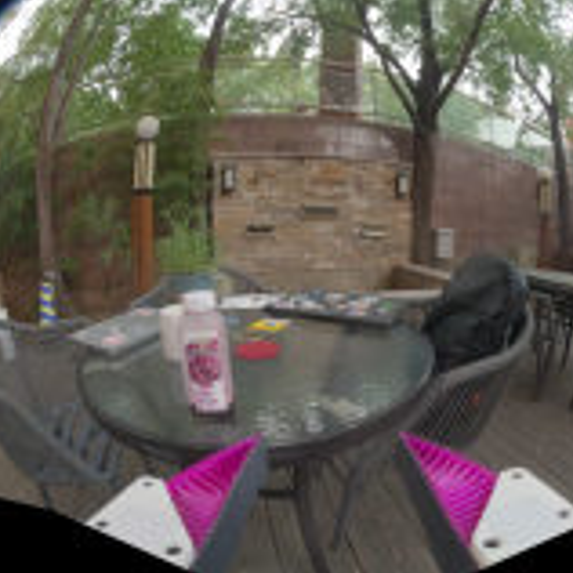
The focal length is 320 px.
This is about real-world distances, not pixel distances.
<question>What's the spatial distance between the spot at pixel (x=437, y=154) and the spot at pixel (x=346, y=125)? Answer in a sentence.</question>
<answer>The spot at pixel (x=346, y=125) lies at a distance from the spot at pixel (x=437, y=154) of about 1.30 metres.</answer>
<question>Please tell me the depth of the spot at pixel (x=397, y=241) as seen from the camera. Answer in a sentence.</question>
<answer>From where the picture was taken, the spot at pixel (x=397, y=241) is about 3.97 metres away.</answer>
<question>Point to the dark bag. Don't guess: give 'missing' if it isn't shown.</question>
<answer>(x=480, y=302)</answer>
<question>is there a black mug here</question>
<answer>No.</answer>
